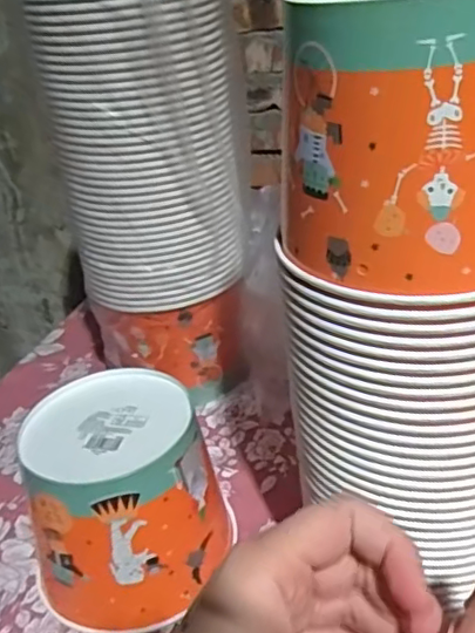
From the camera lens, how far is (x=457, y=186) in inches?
11.52

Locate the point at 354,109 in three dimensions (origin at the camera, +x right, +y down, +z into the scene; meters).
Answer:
(0.053, -0.094, 0.294)

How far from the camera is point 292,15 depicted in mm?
313

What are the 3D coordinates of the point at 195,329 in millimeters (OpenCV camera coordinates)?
(-42, 13, 674)

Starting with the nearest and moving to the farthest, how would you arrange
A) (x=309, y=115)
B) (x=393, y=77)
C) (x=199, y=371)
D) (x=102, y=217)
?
(x=393, y=77) → (x=309, y=115) → (x=102, y=217) → (x=199, y=371)

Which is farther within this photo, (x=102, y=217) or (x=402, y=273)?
(x=102, y=217)

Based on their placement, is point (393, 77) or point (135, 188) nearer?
point (393, 77)

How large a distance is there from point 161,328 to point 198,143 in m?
0.188

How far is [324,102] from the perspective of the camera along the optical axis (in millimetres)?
304

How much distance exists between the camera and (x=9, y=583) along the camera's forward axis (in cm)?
56.2

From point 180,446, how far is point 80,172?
10.10 inches

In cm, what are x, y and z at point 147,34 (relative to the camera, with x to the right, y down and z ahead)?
(-7.0, -22.0, 50.7)

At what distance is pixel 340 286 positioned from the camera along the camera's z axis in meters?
0.335

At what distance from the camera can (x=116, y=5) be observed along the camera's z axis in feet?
1.648

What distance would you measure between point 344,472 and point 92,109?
1.164 feet

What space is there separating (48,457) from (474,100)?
1.228ft

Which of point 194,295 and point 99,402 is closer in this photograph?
point 99,402

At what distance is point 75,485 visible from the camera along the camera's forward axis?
0.457 metres

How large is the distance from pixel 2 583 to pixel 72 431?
152mm

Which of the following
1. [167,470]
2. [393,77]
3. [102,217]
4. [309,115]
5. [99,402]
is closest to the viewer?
[393,77]

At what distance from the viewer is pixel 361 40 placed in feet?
1.015

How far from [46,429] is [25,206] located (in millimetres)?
669

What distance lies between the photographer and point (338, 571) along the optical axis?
0.263 meters
